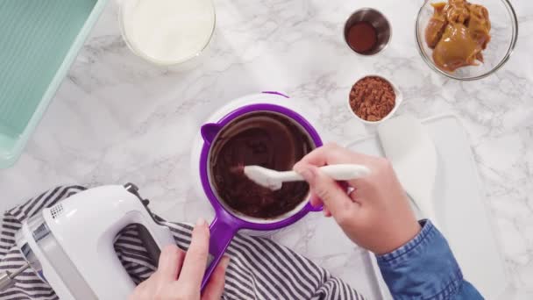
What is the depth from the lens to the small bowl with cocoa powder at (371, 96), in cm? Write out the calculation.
Edges: (347, 99), (401, 99)
Physical span across the line of sight: about 8.9 cm
Span in pixels = 401 - 347 = 54 px
Focal length: about 440 px
Depth = focal length * physical span / span in pixels = 440 * 8.9 / 54 = 72.5 cm
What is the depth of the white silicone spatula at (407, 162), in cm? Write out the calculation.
Edges: (379, 124), (435, 222)
Physical span across the line of sight: about 18.1 cm
Span in pixels = sqrt((435 - 379)^2 + (222 - 124)^2) = 113 px
Depth = focal length * physical span / span in pixels = 440 * 18.1 / 113 = 70.5 cm
